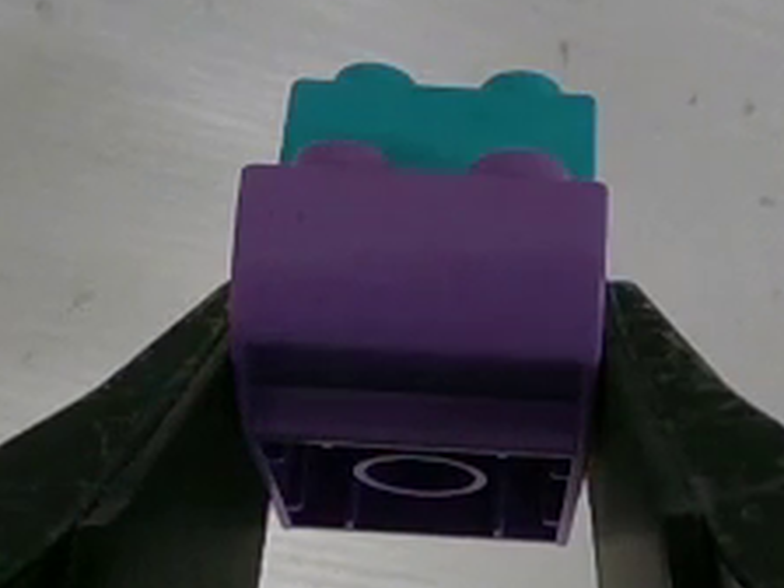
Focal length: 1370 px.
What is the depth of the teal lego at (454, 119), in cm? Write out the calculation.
Real span ≈ 3.1 cm
Opposite edges: (290, 111), (597, 126)
Apparent span = √((597 − 290)² + (126 − 111)²) = 307 px
Depth = focal length × real span / apparent span = 1370 × 3.1 / 307 = 13.8 cm
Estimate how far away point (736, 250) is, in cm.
27.3
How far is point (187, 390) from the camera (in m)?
0.11
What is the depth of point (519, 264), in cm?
12.2
